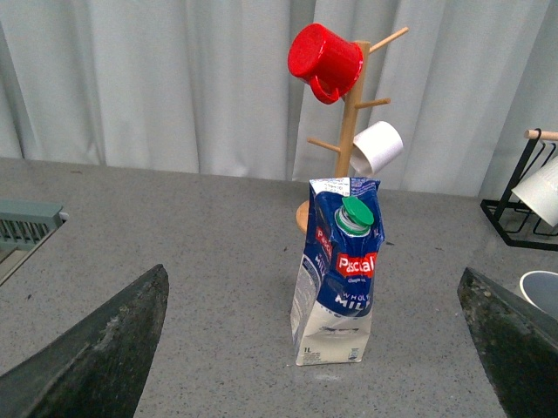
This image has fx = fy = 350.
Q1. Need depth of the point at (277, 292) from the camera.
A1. approx. 470 millimetres

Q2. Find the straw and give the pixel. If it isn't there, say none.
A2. none

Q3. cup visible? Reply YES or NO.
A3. YES

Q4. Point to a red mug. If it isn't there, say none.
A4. (325, 62)

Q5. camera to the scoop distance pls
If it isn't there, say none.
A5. none

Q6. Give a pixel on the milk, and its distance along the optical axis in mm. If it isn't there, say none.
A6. (336, 270), 293 millimetres

